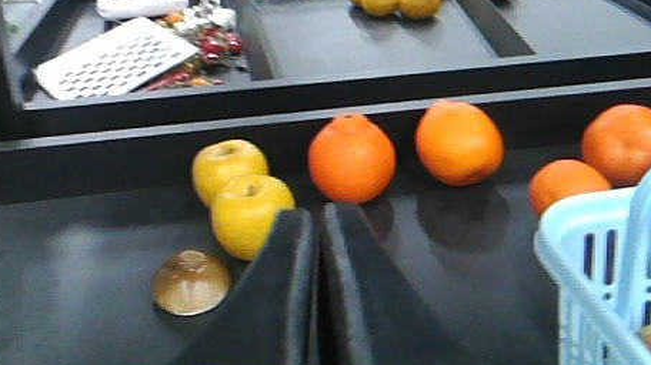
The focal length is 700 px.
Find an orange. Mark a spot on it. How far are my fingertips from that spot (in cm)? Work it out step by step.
Where the fingertips would meet: pixel (318, 255), depth ≈ 12.0 cm
Orange: pixel (461, 150), depth ≈ 74.2 cm
Ahead = object depth - fingertip depth = 74.2 - 12.0 = 62.2 cm
Right of the fingertips ≈ 15.2 cm
Down from the fingertips ≈ 4.4 cm
Total distance = √(ahead² + right² + down²) = √(62.2² + 15.2² + 4.4²) = 64.2 cm
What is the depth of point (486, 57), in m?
1.135
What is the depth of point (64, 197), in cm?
80.1
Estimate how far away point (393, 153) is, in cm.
76.4
